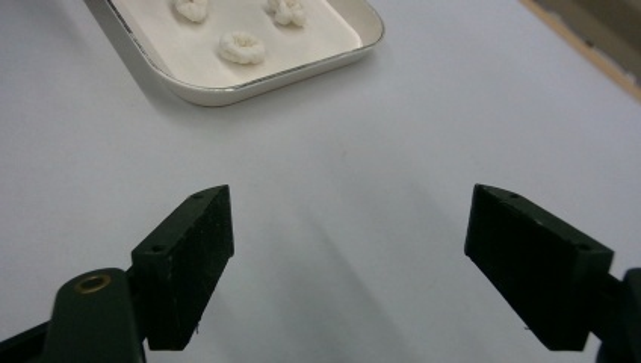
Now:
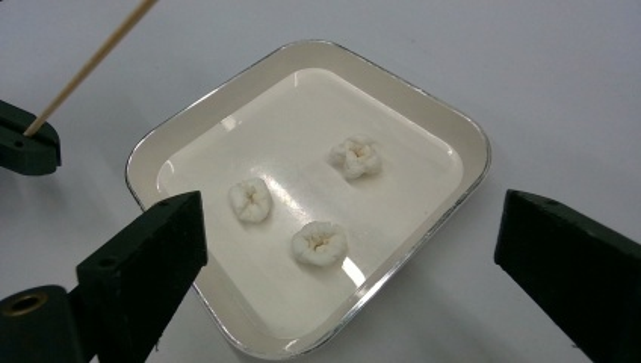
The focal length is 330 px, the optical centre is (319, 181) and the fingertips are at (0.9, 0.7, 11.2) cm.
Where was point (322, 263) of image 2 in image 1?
[243, 57]
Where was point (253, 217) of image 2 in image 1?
[190, 13]
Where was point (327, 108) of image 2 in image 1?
out of view
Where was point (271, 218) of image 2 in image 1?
[205, 23]
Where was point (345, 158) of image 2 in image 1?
[279, 4]
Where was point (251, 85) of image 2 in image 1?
out of view
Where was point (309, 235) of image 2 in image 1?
[236, 35]
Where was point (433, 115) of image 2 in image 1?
[351, 6]
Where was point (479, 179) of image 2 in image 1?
[370, 42]
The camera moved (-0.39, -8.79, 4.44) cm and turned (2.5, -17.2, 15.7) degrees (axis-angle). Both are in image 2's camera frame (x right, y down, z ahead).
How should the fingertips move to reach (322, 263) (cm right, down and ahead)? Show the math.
Same point in image 1: (243, 57)
Lens distortion: small
Without the rotation = (243, 57) rotated by (-2.5, 17.2, -15.7) degrees = (315, 88)
Disparity in y = 88 - 263 = -175 px
Pixels from centre = 88 - 181 = -93 px
Depth = (focal length * move down - pixels from centre * move ahead) / disparity = (330 * (-8.79) - (-93) * 4.44) / (-175) = (-2900.7 - (-412.92)) / (-175) = -2487.78 / (-175) = 14.2 cm
Right of the camera = (x - centre x) * depth / focal length = (322 - 319) * 14.2 / 330 = 0.1 cm
Down from the camera = (y - centre y) * depth / focal length = (263 - 181) * 14.2 / 330 = 3.5 cm
Offset = (right, down, depth) - fingertips = (0.1, 3.5, 14.2) - (0.9, 0.7, 11.2) = (-0.8, 2.8, 3.0) cm
Between the fingers? no
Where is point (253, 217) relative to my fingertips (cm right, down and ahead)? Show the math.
Same point in image 1: (190, 13)
Lens distortion: small
Without the rotation = (190, 13) rotated by (-2.5, 17.2, -15.7) degrees = (261, 68)
Disparity in y = 68 - 217 = -149 px
Pixels from centre = 68 - 181 = -113 px
Depth = (focal length * move down - pixels from centre * move ahead) / disparity = (330 * (-8.79) - (-113) * 4.44) / (-149) = (-2900.7 - (-501.72)) / (-149) = -2398.98 / (-149) = 16.1 cm
Right of the camera = (x - centre x) * depth / focal length = (253 - 319) * 16.1 / 330 = -3.2 cm
Down from the camera = (y - centre y) * depth / focal length = (217 - 181) * 16.1 / 330 = 1.8 cm
Offset = (right, down, depth) - fingertips = (-3.2, 1.8, 16.1) - (0.9, 0.7, 11.2) = (-4.1, 1.1, 4.9) cm
Between the fingers? no
